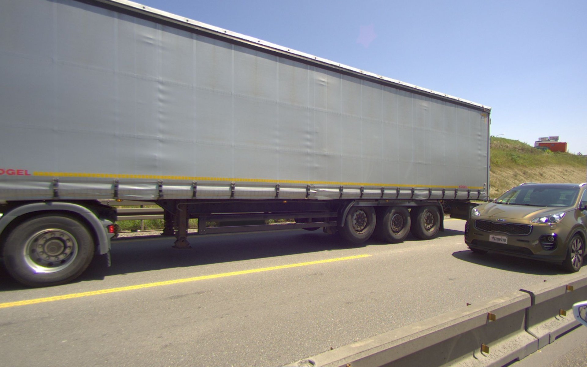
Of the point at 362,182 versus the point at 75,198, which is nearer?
the point at 75,198

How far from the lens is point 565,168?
151ft

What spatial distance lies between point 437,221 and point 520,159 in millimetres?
40353

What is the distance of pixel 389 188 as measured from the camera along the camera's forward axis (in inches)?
297

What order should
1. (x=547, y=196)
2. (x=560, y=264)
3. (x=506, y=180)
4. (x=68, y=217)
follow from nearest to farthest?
(x=68, y=217) < (x=560, y=264) < (x=547, y=196) < (x=506, y=180)

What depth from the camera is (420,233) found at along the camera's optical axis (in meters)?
9.20

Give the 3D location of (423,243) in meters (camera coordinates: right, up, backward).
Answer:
(3.18, -1.39, -7.52)

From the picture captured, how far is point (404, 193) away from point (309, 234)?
2821 mm

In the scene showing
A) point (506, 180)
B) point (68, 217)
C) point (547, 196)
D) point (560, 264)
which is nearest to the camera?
point (68, 217)

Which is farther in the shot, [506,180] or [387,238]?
[506,180]

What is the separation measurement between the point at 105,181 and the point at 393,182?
20.4 ft

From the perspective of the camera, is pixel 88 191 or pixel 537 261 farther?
pixel 537 261

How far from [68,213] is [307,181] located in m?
4.07

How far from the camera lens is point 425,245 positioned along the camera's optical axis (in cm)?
714

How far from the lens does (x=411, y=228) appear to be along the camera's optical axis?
8.23 metres

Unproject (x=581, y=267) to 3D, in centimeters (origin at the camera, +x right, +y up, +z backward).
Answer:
(532, -147, -560)

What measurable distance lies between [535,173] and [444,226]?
37.7m

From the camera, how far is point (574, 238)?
5.72 metres

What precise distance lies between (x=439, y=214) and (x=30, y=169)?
9.34 m

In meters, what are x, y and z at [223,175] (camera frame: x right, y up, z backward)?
(-1.31, 0.17, -5.46)

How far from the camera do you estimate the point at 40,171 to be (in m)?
4.04

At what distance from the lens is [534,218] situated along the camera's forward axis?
5.77 metres

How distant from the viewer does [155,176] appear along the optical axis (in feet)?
15.7
